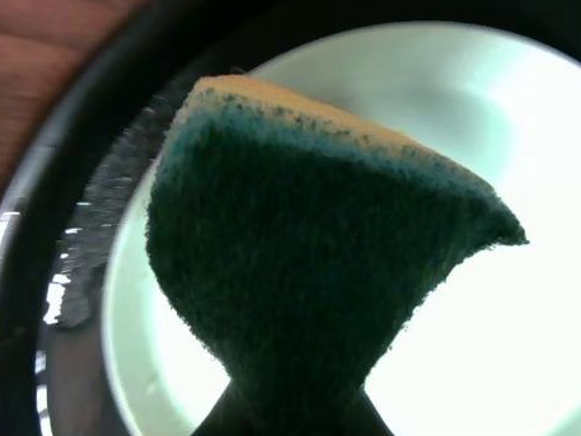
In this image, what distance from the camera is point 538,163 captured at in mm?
135

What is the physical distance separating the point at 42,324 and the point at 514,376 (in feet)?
0.57

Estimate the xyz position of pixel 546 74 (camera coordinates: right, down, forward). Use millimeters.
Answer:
(79, -44, 126)

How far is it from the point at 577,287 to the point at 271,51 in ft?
0.44

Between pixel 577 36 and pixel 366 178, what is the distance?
4.33 inches

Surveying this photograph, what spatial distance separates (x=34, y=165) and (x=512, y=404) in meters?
0.19

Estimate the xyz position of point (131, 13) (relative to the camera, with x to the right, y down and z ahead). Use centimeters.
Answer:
(-4.6, -5.9, 12.0)

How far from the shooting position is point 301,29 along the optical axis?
0.12 m

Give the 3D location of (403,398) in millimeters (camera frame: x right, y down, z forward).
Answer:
(43, 69, 156)

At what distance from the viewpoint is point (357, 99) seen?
13.0cm

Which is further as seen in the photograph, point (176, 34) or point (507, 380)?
point (507, 380)

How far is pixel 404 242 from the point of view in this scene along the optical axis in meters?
0.07

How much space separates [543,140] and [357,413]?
0.371 ft

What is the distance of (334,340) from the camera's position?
0.217 feet

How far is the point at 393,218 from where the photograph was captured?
0.07 m

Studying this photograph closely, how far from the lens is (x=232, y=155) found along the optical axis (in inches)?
2.46

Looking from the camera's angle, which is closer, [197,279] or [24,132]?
[197,279]

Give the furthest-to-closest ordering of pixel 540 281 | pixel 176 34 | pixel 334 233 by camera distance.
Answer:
1. pixel 540 281
2. pixel 176 34
3. pixel 334 233

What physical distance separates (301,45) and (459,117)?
0.181 ft

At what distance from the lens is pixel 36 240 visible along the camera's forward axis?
136mm

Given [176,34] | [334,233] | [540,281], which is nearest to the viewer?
[334,233]

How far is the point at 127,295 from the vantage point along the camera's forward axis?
14.1cm

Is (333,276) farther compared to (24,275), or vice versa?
(24,275)
